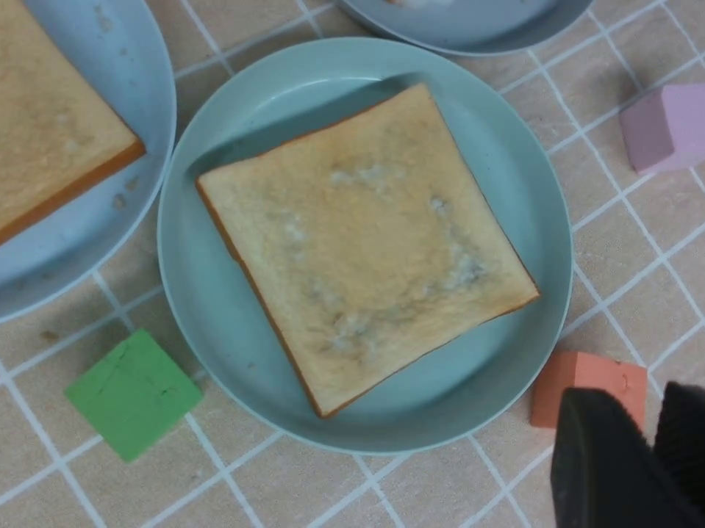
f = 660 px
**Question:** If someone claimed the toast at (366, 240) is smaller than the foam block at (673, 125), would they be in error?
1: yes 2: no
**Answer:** 1

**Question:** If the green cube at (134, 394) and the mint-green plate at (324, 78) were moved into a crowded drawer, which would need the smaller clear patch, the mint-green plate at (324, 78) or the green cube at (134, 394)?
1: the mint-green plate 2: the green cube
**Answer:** 2

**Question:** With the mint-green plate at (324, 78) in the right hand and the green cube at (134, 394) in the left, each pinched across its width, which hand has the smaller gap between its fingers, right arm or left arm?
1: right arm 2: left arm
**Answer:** 2

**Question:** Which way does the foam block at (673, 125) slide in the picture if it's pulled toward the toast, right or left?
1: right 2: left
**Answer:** 2

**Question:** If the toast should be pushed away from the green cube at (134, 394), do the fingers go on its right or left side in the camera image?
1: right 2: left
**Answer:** 2

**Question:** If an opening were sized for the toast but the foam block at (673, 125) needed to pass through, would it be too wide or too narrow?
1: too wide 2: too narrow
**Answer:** 1

